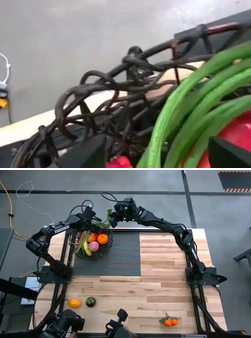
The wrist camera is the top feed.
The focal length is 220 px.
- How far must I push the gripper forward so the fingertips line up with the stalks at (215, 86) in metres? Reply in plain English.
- Still 0.053 meters.
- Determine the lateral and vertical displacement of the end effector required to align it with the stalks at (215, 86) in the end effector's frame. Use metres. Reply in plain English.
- 0.041 meters right and 0.017 meters up should do it.
